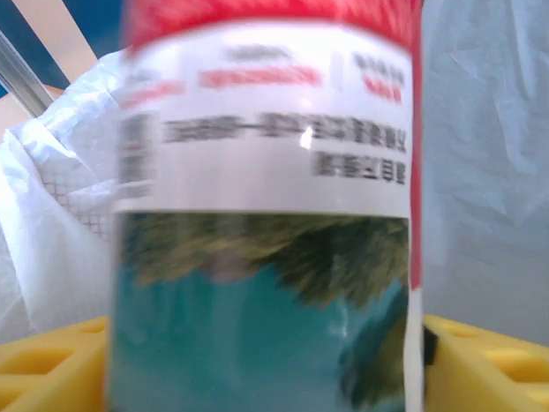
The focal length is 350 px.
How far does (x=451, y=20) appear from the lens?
0.427 feet

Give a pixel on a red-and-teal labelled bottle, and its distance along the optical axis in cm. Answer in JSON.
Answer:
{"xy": [266, 216], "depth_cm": 5.7}

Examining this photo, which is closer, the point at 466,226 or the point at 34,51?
the point at 466,226

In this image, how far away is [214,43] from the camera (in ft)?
0.192

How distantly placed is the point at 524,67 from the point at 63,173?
18.3cm

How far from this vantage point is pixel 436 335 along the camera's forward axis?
0.258 feet

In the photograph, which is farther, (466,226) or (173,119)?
(466,226)

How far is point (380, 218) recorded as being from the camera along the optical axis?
64 millimetres

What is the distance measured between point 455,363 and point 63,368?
3.02 inches

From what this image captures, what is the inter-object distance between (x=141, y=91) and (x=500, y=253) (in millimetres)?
192

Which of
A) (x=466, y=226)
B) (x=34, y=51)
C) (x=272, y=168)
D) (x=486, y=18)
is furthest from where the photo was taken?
(x=34, y=51)

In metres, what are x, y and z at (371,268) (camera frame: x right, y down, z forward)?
(0.017, 0.011, 0.062)

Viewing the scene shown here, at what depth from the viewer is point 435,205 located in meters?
0.194

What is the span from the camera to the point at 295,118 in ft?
0.190

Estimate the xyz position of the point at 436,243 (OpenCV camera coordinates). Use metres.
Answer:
(0.098, 0.023, 0.210)

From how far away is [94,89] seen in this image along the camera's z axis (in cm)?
14.1

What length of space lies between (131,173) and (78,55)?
1.324 ft

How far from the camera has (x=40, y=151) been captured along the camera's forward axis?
0.430 feet
